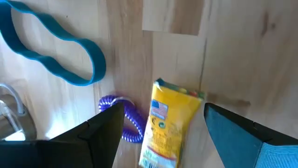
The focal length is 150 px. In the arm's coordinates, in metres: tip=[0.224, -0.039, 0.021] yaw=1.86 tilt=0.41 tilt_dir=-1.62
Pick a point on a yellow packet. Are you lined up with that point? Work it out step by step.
Yellow packet: at (169, 123)
Where the gripper would land: (163, 111)
Offset right in the picture ≈ 0.006 m
Offset up in the picture ≈ -0.009 m
Picture right, in the arm's axes = (cos(yaw), sin(yaw)) = (cos(1.86), sin(1.86)) = (-0.285, 0.958)
Picture up, in the arm's axes = (-sin(yaw), cos(yaw)) = (-0.958, -0.285)
Move = offset right * picture right + offset up * picture up = 0.006 * (-0.285, 0.958) + (-0.009) * (-0.958, -0.285) = (0.007, 0.008) m
New position = tip + move = (0.224, -0.039) + (0.007, 0.008) = (0.231, -0.031) m
Distance to move = sqrt(0.007^2 + 0.008^2) = 0.011 m
Lined up (within 0.02 m)? 0.011 < 0.02, so yes
